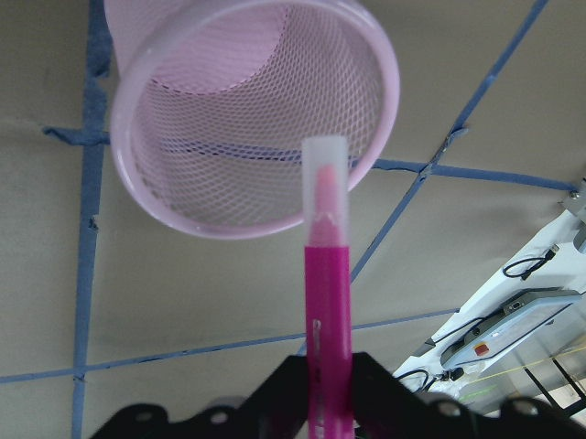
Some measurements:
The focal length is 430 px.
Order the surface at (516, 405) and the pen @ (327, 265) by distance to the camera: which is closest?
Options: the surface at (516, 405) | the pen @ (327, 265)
the surface at (516, 405)
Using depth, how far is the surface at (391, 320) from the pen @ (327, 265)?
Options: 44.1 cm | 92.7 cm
44.1 cm
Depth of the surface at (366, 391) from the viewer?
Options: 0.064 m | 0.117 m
0.117 m
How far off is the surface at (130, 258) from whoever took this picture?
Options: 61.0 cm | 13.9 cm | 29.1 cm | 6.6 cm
29.1 cm
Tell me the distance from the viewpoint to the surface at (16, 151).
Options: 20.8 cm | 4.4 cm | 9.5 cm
20.8 cm
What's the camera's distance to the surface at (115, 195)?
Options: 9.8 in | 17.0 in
9.8 in
